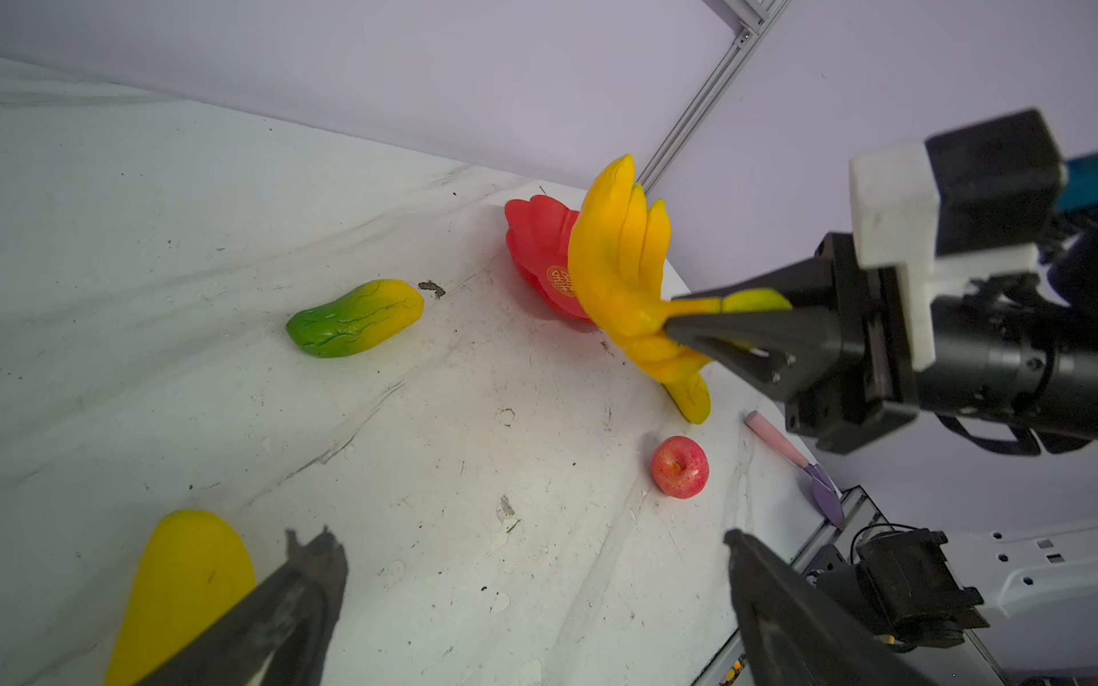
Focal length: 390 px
Operator: Moving sideways, through which edge could the green-yellow mango-like fruit seen at (337, 330) leave the frame only after the longer trip: left or right?
Robot: right
Operator: If the green-yellow mango-like fruit seen at (337, 330) were nudged slightly to the left from the camera's view, would the green-yellow mango-like fruit seen at (337, 330) and the apple end up closer together or further apart?
Robot: further apart
Operator: After turning the picture upside down, would the apple end up nearer the top edge than the green-yellow mango-like fruit seen at (337, 330)?
Robot: yes
